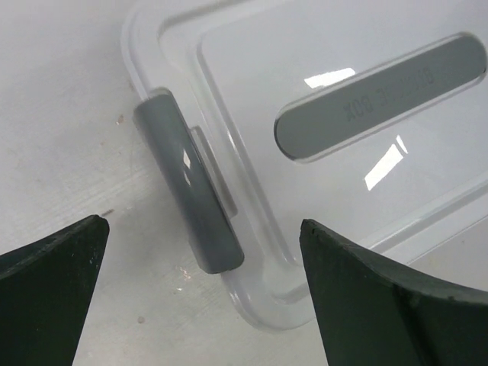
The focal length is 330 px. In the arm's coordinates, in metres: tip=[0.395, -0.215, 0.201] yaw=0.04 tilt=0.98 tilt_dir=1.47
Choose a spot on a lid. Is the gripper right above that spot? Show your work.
Lid: at (357, 103)
Where the gripper would land: (193, 222)
Error right in the image ≈ 0.100 m
Error up in the image ≈ 0.073 m
Image right, in the arm's axes = (cos(yaw), sin(yaw)) = (cos(0.04), sin(0.04)) = (0.999, 0.040)
Image up, in the arm's axes = (-sin(yaw), cos(yaw)) = (-0.040, 0.999)
Move = error right × image right + error up × image up = 0.100 × (0.999, 0.040) + 0.073 × (-0.040, 0.999) = (0.097, 0.077) m
Goal = tip + move = (0.395, -0.215) + (0.097, 0.077) = (0.492, -0.138) m
Length of the move = √(0.097² + 0.077²) = 0.124 m
Lined up (within 0.02 m)? 0.124 ≥ 0.02, so no
